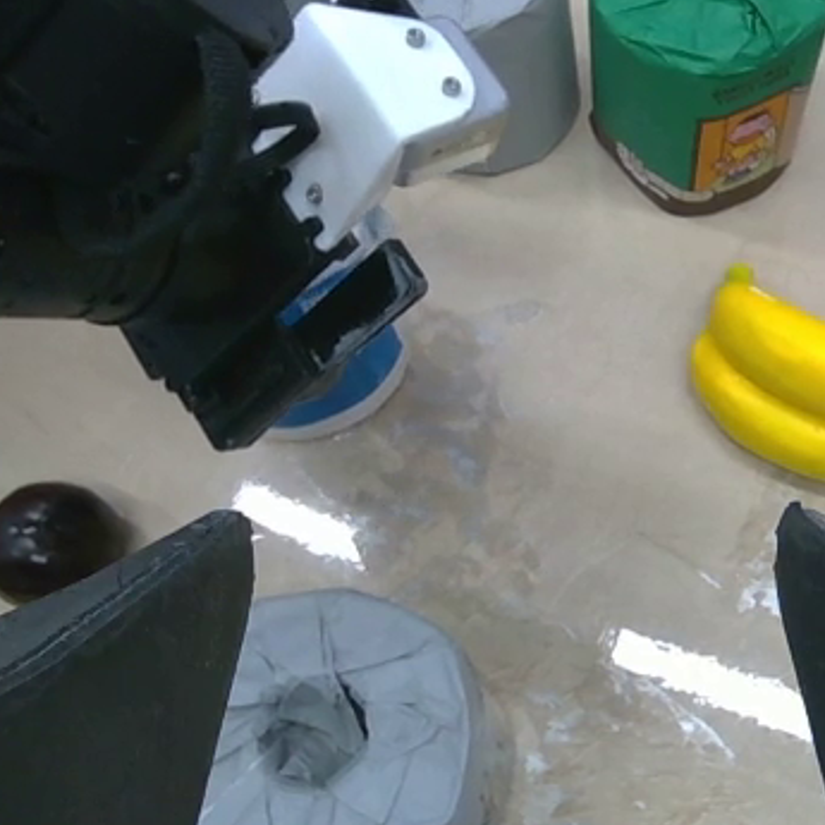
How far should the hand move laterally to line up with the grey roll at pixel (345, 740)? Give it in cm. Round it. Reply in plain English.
Something like 6 cm left.
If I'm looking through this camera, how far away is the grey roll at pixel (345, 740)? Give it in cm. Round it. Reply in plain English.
Somewhere near 33 cm.
